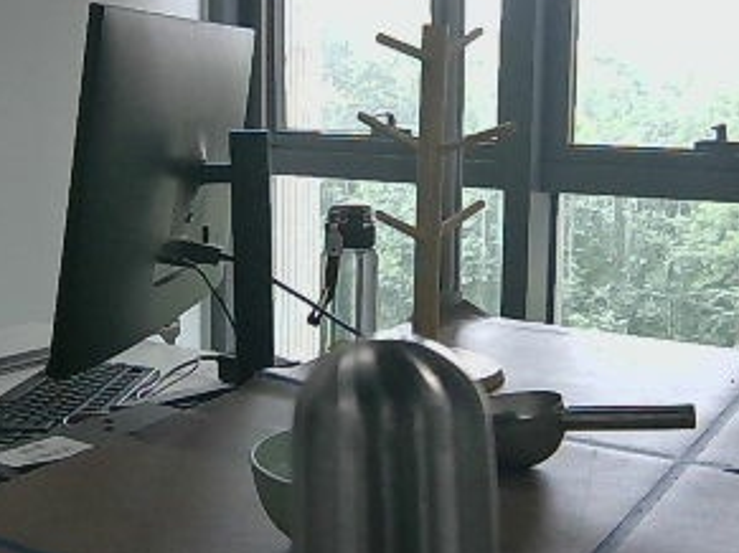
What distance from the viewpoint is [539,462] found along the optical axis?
0.896 metres

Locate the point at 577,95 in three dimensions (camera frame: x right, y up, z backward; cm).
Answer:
(50.5, 44.2, -287.7)

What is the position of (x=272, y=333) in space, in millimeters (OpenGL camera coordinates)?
(-102, -60, -1252)

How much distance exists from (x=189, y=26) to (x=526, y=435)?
0.553 m

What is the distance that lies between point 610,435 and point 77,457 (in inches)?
17.05

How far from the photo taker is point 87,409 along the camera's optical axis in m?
1.326

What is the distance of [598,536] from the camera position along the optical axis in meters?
0.780

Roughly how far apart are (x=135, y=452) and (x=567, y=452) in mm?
339

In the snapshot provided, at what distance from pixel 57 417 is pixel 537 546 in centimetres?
68.7

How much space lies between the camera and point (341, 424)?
0.441ft

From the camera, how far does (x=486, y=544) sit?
0.135 meters

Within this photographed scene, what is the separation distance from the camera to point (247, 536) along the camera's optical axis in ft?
2.510

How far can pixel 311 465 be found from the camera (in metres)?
0.137

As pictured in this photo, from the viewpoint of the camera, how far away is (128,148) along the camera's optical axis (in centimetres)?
104.8

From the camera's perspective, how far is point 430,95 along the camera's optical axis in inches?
44.75

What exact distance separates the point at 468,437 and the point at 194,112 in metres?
1.115

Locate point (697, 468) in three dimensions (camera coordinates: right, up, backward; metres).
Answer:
(0.248, -0.145, -0.922)
